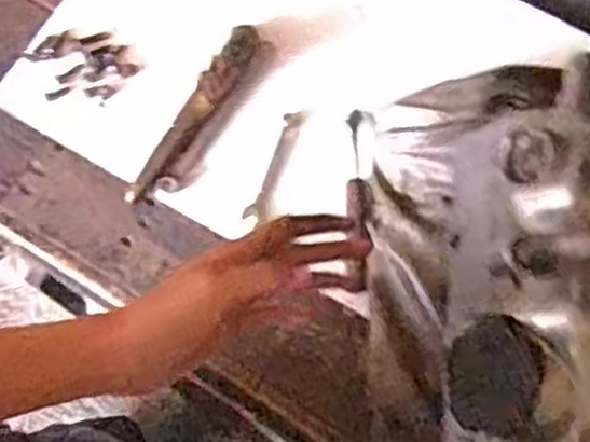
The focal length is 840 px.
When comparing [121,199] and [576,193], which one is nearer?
[576,193]

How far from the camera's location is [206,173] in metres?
0.777

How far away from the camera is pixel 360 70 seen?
0.810 meters

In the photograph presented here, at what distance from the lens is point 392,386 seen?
0.714 meters

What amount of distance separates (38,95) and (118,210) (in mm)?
142

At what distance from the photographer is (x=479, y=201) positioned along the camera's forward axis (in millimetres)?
505

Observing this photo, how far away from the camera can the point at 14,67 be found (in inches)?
31.49

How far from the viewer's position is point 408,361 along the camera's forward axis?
71.4 centimetres

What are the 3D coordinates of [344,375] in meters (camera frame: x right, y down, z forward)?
(0.042, 0.132, 0.735)

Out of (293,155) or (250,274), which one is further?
(293,155)

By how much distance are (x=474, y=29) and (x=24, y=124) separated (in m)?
0.447

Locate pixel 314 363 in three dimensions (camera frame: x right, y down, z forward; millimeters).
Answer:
(16, 124, 744)

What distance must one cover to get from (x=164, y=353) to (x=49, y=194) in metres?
0.365

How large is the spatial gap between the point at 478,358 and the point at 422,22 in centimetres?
44.1

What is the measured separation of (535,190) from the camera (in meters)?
0.478

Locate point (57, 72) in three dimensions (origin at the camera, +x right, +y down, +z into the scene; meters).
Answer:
(-0.230, -0.144, 0.800)

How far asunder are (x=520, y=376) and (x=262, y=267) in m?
0.147

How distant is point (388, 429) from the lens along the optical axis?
2.304 feet

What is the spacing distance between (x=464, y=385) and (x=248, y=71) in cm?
41.6

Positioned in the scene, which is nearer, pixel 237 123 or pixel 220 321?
pixel 220 321

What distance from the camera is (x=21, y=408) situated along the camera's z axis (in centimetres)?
45.8
